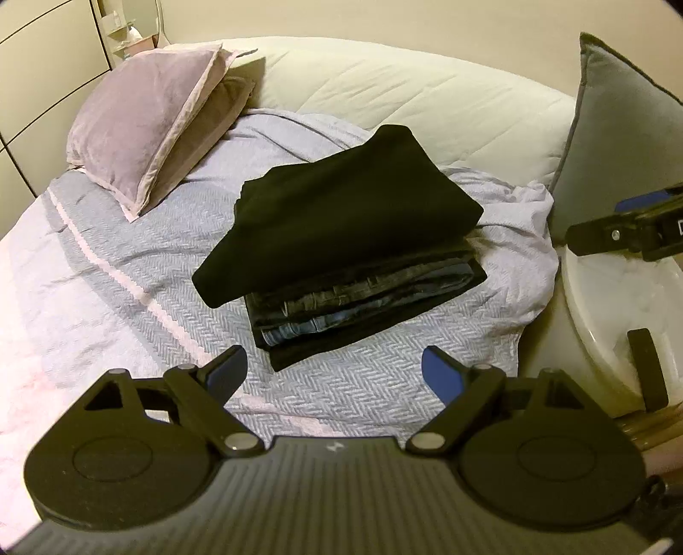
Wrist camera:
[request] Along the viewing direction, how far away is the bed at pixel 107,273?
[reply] approximately 57.9 cm
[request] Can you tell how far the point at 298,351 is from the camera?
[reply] approximately 44.1 cm
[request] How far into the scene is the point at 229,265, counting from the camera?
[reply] approximately 35.4 cm
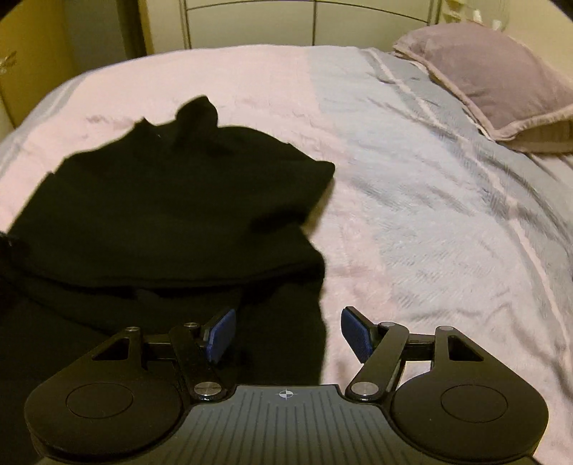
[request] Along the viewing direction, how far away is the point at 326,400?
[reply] approximately 5.4 cm
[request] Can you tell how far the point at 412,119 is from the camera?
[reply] approximately 45.4 cm
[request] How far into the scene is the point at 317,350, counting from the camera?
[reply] approximately 21.0 cm
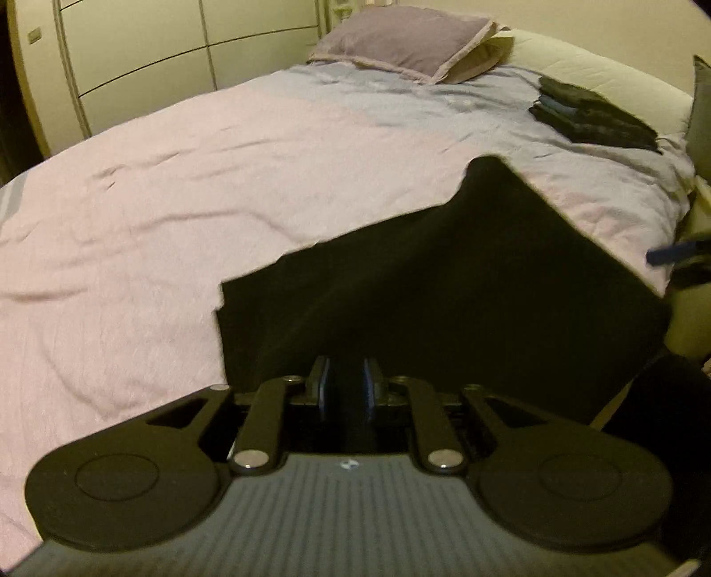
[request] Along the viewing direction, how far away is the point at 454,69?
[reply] approximately 81.6 cm
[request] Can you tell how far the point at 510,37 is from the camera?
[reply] approximately 84.5 cm
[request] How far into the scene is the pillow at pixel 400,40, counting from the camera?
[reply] approximately 82.2 cm
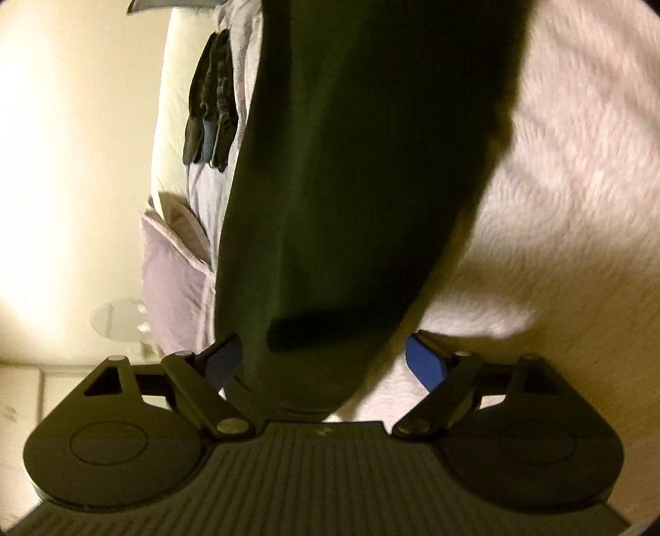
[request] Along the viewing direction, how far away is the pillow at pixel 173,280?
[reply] approximately 82.5 cm
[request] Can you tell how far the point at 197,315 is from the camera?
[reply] approximately 85.2 cm
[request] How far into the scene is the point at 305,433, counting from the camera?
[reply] approximately 6.2 cm
